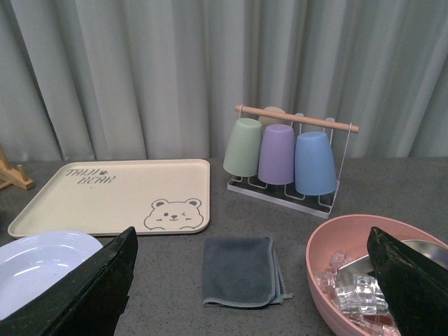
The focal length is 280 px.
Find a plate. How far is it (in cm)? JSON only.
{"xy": [155, 196], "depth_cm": 62.8}
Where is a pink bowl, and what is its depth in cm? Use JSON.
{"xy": [344, 232], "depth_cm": 42.0}
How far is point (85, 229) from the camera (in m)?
0.532
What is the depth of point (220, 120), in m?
0.759
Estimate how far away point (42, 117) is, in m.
0.711
